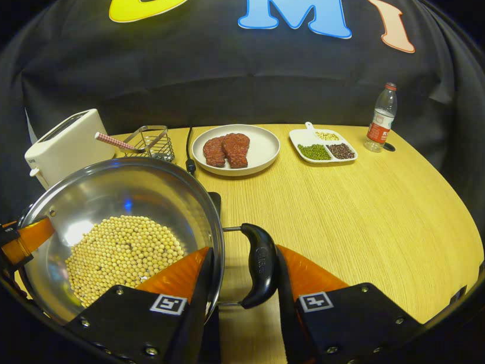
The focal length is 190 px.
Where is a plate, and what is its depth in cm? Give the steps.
Position in the image: (264, 142)
Endpoints: (190, 150), (279, 150)
Size in the image = 279 - 190 = 89 px
Real size ~ 20.9 cm
Distance = focal length * real size / size in the image = 190 * 20.9 / 89 = 44.6 cm
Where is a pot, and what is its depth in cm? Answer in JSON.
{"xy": [126, 186], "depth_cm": 22.6}
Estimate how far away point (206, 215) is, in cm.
15.3
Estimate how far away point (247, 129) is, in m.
0.515
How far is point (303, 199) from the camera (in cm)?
33.2
